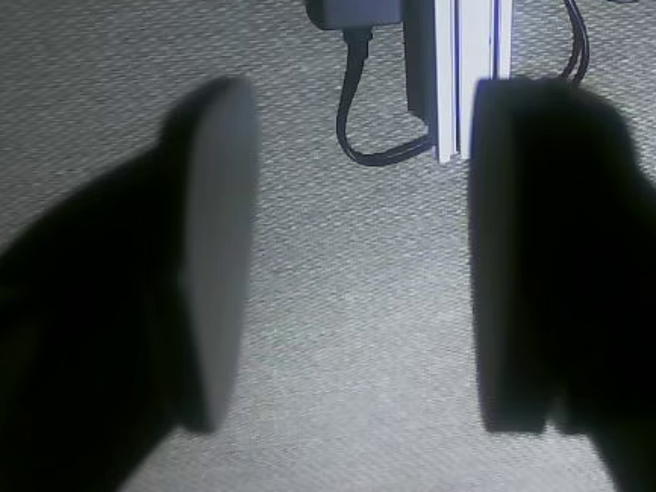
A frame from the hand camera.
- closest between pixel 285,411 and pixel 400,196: pixel 400,196
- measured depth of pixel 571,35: 70cm
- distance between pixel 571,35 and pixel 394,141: 19cm
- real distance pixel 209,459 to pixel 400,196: 46cm
